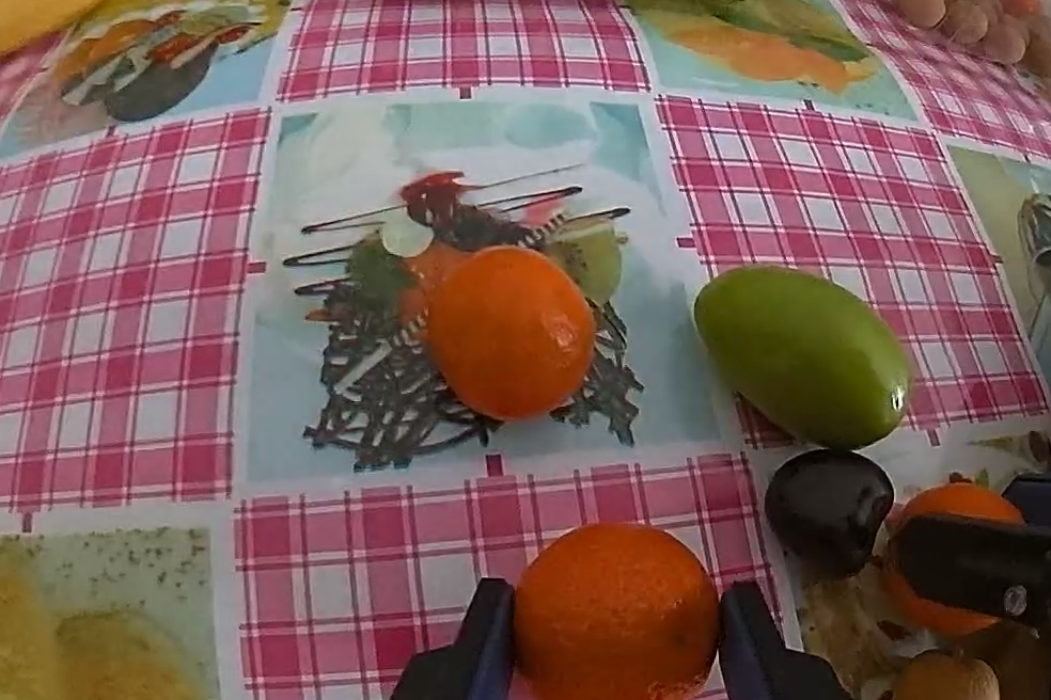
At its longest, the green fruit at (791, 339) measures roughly 56 mm.
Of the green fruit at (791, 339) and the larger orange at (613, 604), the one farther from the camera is the green fruit.
